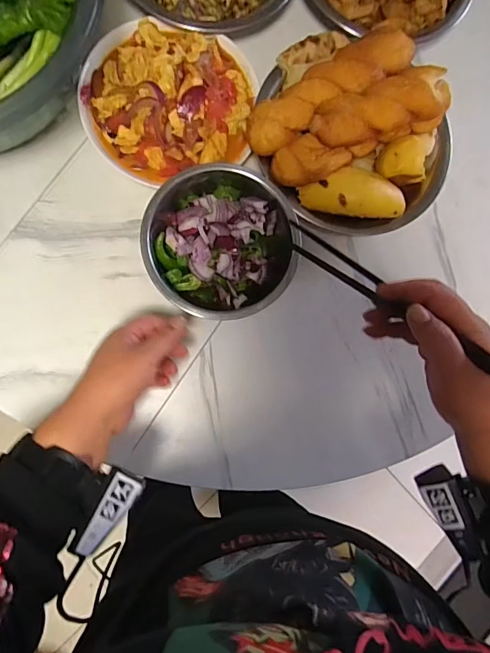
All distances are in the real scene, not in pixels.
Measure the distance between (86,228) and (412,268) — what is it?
403 millimetres

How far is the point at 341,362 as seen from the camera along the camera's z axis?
1.716 ft

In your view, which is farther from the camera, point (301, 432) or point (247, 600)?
point (301, 432)

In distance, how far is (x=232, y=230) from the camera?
474 mm

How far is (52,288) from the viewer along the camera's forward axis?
484 mm

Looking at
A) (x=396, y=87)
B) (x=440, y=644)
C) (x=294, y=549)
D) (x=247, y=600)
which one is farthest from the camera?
(x=396, y=87)

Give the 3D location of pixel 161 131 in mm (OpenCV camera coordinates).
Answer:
(-91, -214, 466)

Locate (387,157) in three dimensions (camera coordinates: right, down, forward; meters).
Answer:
(0.156, -0.185, 0.465)

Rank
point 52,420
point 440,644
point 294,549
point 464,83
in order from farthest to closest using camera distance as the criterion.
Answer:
point 464,83, point 52,420, point 294,549, point 440,644

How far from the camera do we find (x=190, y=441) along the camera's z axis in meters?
0.49

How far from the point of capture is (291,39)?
55.3 centimetres

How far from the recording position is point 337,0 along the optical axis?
0.53m

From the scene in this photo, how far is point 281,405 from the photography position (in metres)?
0.51

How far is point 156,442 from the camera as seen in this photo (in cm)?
48.2

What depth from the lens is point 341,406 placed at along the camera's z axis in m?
0.52

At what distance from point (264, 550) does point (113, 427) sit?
0.537 ft

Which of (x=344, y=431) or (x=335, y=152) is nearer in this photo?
(x=335, y=152)

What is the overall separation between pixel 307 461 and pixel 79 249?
0.36 m

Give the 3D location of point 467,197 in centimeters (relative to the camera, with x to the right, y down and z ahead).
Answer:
(29.1, -16.9, 55.7)

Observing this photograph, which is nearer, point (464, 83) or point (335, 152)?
point (335, 152)

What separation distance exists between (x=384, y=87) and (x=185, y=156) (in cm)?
22.6

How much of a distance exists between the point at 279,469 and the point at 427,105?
42.8cm

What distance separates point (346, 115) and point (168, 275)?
0.25m
